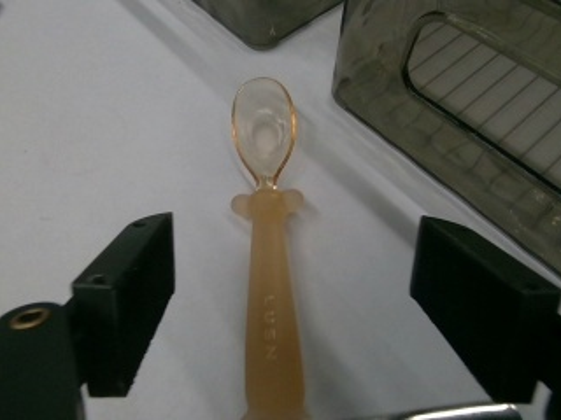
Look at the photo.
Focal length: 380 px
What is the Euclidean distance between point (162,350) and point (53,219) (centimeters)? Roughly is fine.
approximately 7 centimeters
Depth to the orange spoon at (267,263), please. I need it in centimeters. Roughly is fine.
approximately 11 centimeters
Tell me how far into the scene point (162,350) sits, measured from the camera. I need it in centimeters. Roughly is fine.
approximately 13 centimeters
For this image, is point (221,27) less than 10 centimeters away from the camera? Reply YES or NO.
NO
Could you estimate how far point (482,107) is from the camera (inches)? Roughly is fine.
approximately 7 inches
